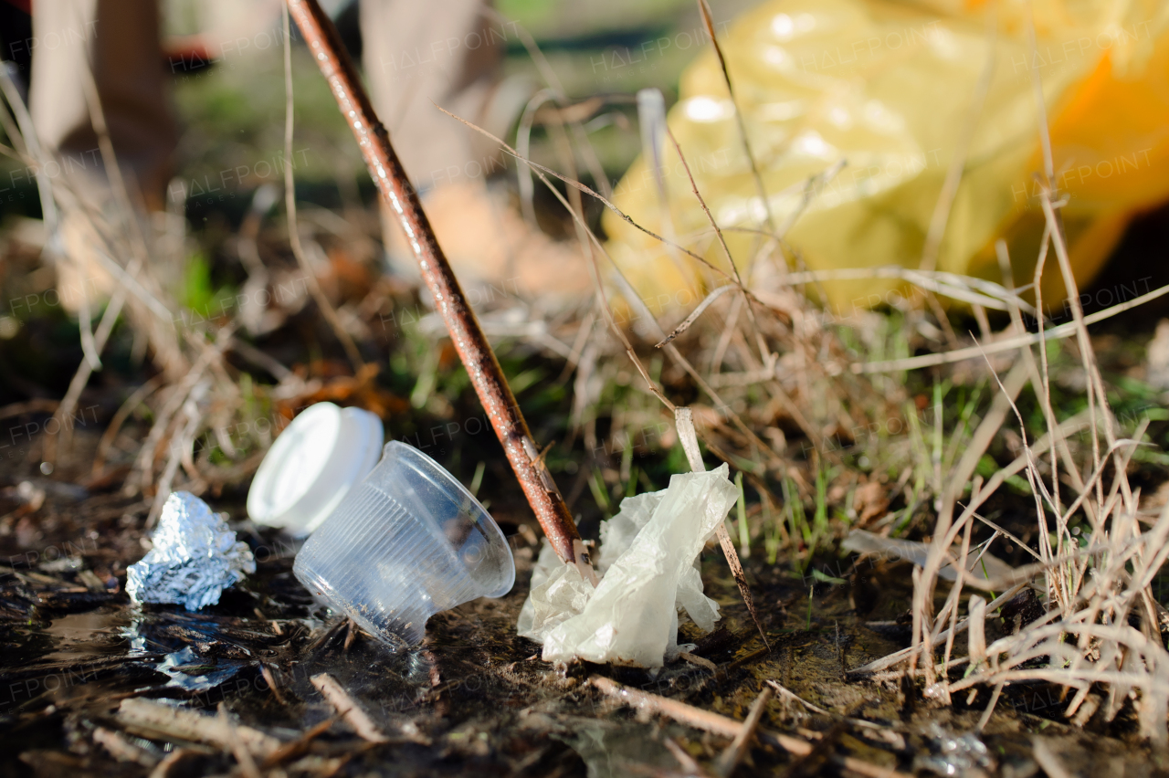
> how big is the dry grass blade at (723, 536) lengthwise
Approximately 9 centimetres.
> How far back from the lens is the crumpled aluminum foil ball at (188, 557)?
Approximately 36 centimetres.
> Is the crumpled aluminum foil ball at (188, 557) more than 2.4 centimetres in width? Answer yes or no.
Yes.
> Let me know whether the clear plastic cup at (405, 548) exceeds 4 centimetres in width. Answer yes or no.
Yes.
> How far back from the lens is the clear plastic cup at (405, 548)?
Approximately 33 centimetres.
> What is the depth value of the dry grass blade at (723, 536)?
Approximately 32 centimetres.
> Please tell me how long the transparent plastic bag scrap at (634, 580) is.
Approximately 9 centimetres.
